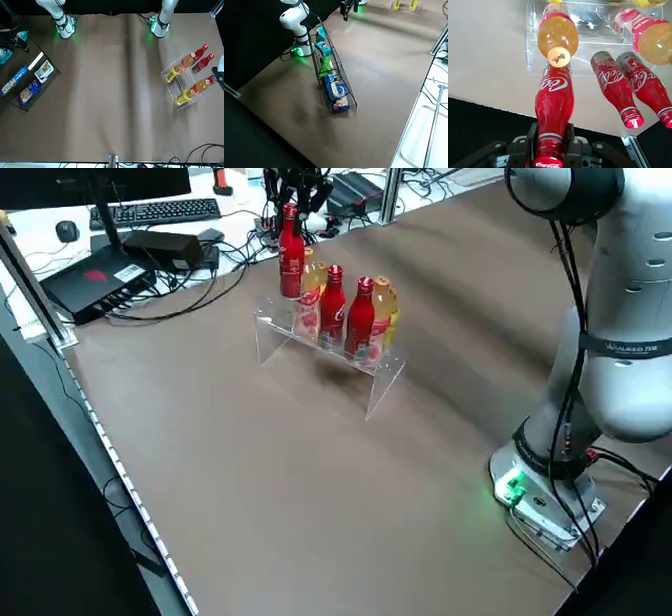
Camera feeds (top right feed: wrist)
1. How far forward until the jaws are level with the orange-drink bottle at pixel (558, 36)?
~4.6 cm
